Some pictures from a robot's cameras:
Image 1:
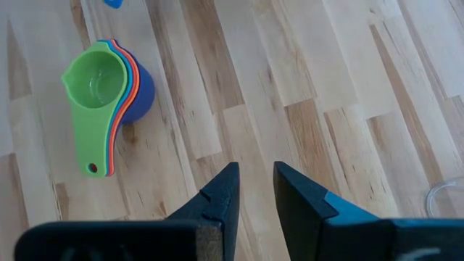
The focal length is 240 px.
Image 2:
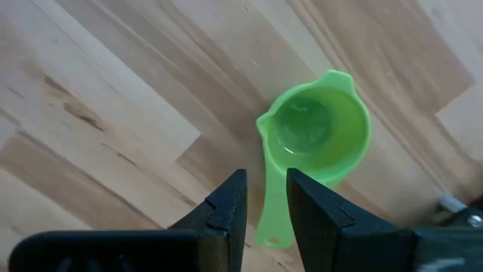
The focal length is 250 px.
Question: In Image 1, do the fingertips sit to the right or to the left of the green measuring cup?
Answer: right

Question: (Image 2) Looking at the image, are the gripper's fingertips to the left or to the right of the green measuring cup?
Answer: left

